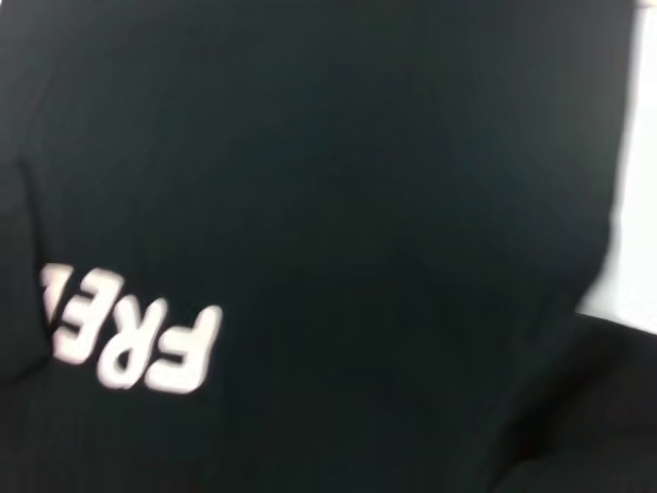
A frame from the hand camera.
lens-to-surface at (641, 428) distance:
24 cm
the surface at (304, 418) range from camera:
29 cm
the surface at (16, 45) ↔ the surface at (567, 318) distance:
51 cm
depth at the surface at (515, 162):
31 cm
